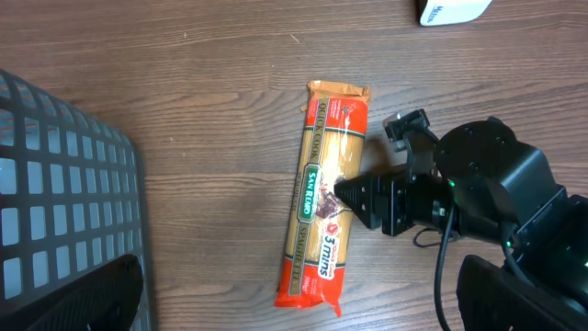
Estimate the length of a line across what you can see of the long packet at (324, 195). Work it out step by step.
Real span ≈ 31.4 cm
Edges: (308, 307), (342, 83)
Span in pixels = √((342 - 308)² + (307 - 83)²) = 227 px
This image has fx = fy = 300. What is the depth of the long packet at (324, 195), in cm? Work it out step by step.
Depth = focal length · real span / span in pixels = 300 · 31.4 / 227 = 41.5 cm
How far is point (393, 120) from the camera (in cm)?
32.6
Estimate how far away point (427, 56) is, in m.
0.44
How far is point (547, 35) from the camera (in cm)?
43.6
